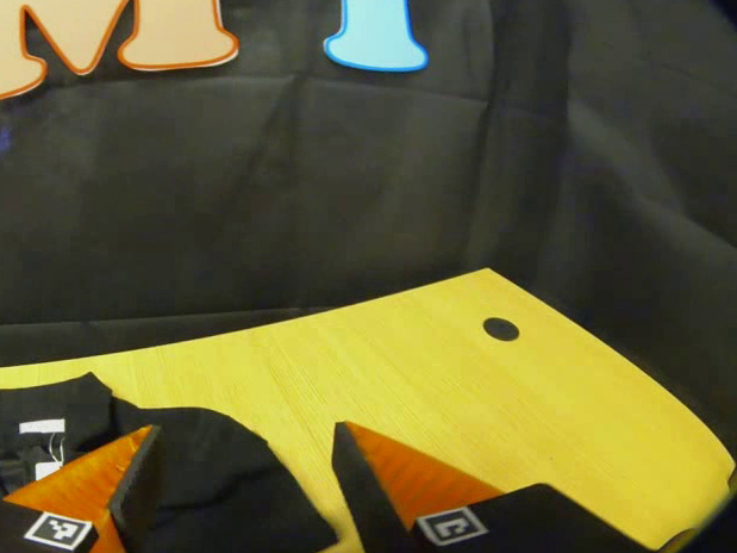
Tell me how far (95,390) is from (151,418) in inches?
2.76

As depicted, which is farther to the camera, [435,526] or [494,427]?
[494,427]

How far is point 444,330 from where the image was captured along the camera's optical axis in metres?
0.48

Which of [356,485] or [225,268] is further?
[225,268]

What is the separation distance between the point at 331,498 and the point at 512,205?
0.53 metres

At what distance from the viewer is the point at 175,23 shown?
0.26 meters

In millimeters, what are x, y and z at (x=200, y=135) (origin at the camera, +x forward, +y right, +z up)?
(339, -167, 170)

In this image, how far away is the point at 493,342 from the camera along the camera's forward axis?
18.73 inches

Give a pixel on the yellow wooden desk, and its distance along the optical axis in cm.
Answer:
(503, 391), 39.4 cm

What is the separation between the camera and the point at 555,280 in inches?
29.16

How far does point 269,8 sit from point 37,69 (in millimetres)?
262

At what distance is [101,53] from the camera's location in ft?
0.80

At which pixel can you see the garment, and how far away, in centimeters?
(203, 535), 18.0 centimeters

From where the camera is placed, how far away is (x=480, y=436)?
331 mm

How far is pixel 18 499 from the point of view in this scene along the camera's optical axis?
0.06 meters

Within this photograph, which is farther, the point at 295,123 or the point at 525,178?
the point at 525,178

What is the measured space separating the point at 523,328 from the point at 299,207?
1.213 ft

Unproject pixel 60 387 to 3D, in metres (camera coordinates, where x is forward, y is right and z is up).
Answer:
(0.248, -0.275, -0.126)

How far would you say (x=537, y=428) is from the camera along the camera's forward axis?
0.35 m
